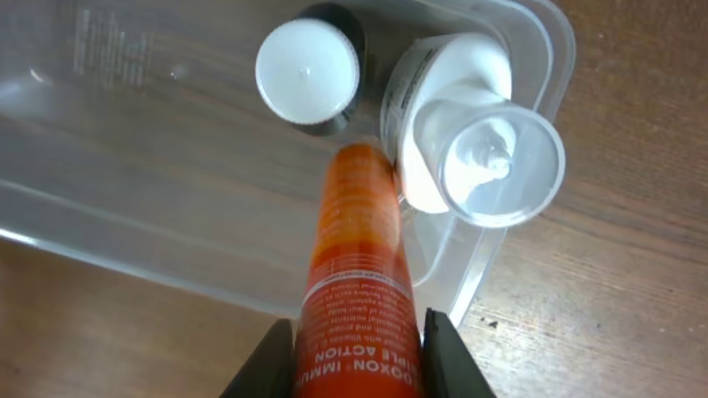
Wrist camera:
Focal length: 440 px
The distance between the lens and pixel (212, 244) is 27.2 cm.
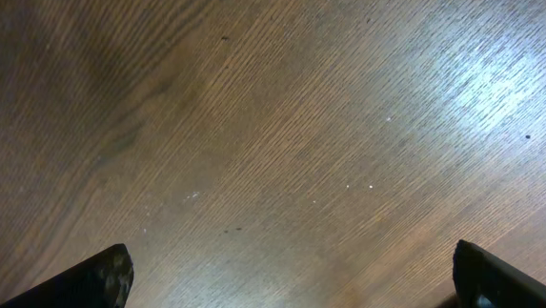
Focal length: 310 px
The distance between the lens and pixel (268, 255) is 26.6 cm.
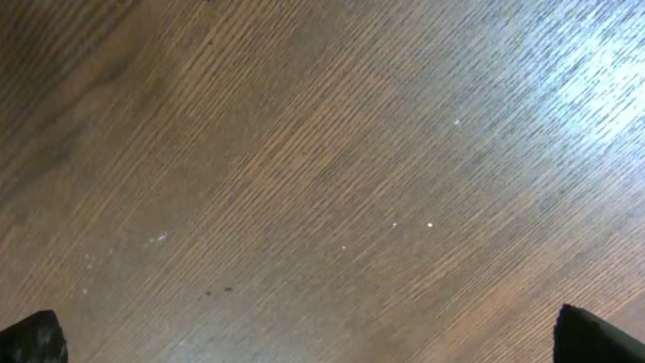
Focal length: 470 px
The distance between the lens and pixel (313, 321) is 26.5 cm.
